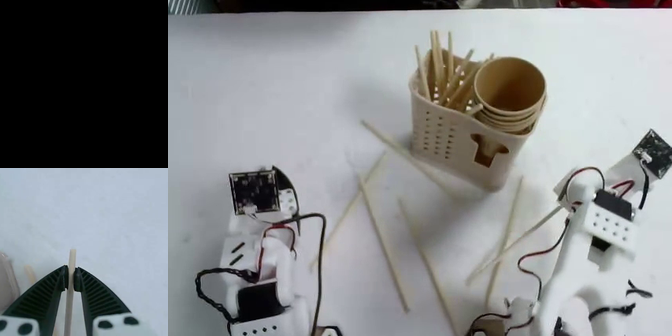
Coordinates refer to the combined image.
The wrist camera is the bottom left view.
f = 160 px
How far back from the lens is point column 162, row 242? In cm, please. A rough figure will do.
17 cm
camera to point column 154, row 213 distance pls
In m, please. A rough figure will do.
0.17 m
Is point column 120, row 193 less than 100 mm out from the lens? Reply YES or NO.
NO
